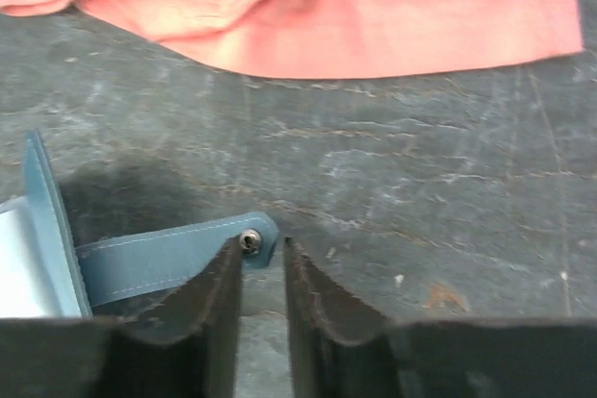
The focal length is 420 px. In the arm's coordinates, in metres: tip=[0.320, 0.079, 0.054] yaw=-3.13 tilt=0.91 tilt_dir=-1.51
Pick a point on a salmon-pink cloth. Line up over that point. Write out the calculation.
Salmon-pink cloth: at (264, 21)
Where the gripper would land: (269, 237)
Error right in the picture ≈ -0.001 m
Error up in the picture ≈ 0.095 m
Picture right, in the arm's axes = (cos(yaw), sin(yaw)) = (cos(-3.13), sin(-3.13)) = (-1.000, -0.012)
Picture up, in the arm's axes = (-sin(yaw), cos(yaw)) = (0.012, -1.000)
Move = error right × picture right + error up × picture up = -0.001 × (-1.000, -0.012) + 0.095 × (0.012, -1.000) = (0.002, -0.095) m
New position = tip + move = (0.320, 0.079) + (0.002, -0.095) = (0.322, -0.016) m
Distance to move = √(0.002² + (-0.095)²) = 0.095 m
Lined up before the move (within 0.02 m)? 0.095 ≥ 0.02, so no
